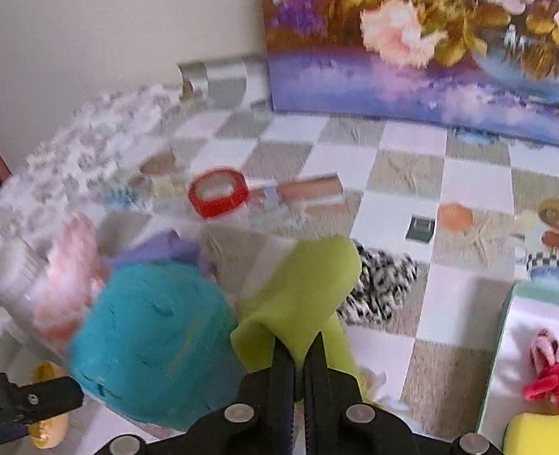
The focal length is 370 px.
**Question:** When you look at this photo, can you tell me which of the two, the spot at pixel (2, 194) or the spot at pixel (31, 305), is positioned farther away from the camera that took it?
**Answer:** The spot at pixel (2, 194)

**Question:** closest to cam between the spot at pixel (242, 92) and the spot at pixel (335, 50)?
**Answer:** The spot at pixel (335, 50)

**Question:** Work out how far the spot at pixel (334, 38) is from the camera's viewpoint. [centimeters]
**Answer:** 35.3 cm

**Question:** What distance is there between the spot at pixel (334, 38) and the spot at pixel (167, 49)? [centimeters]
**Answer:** 34.1 cm

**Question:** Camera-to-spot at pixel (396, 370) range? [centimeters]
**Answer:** 21.0 cm

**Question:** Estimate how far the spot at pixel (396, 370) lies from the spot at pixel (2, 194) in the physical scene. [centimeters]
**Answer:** 66.0 cm

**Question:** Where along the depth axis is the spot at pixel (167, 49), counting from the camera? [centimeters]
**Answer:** 56.0 cm

